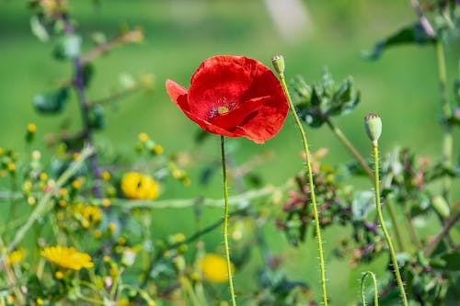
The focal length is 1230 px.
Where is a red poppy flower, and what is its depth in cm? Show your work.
Pixel: (233, 98)
Endpoints: (166, 83), (287, 110)
Size in the image = √((287 - 166)² + (110 - 83)²) = 124 px
True size ≈ 6.6 cm
Distance = focal length × true size / size in the image = 1230 × 6.6 / 124 = 65.5 cm
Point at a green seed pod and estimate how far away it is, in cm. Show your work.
Pixel: (373, 126)
Endpoints: (371, 113), (375, 141)
Size in the image = √((375 - 371)² + (141 - 113)²) = 28 px
True size ≈ 1.4 cm
Distance = focal length × true size / size in the image = 1230 × 1.4 / 28 = 61.5 cm
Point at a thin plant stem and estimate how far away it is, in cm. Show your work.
Pixel: (312, 190)
Endpoints: (281, 73), (327, 304)
Size in the image = √((327 - 281)² + (304 - 73)²) = 236 px
True size ≈ 11.7 cm
Distance = focal length × true size / size in the image = 1230 × 11.7 / 236 = 61.0 cm
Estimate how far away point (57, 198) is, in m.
0.814
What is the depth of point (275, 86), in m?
0.647
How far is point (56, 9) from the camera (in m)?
0.928
